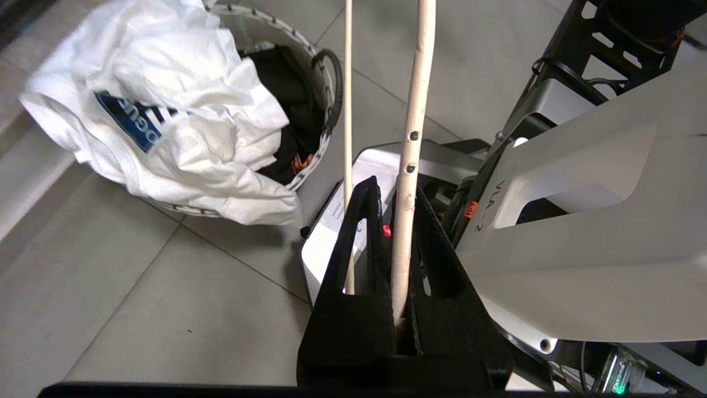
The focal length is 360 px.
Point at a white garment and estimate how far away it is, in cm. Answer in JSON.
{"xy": [146, 95], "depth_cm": 47.9}
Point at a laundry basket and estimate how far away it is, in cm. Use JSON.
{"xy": [256, 28], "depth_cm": 65.6}
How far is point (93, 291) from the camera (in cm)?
82.7
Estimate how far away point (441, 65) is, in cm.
111.4
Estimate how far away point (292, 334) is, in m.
0.90
